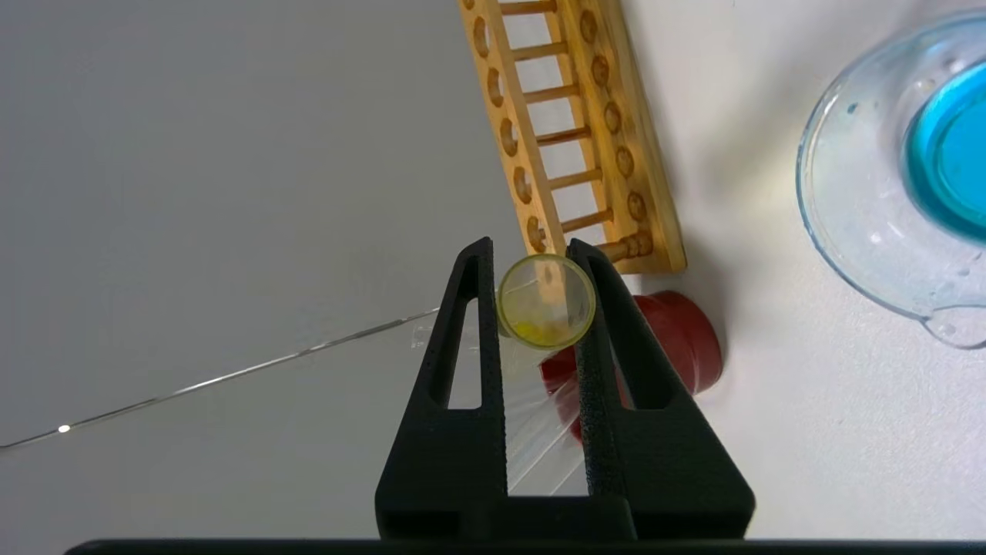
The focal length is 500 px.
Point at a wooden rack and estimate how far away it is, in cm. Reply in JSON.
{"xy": [601, 87], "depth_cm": 32.2}
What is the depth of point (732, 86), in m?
0.246
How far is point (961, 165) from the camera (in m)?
0.170
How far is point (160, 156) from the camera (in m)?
0.408
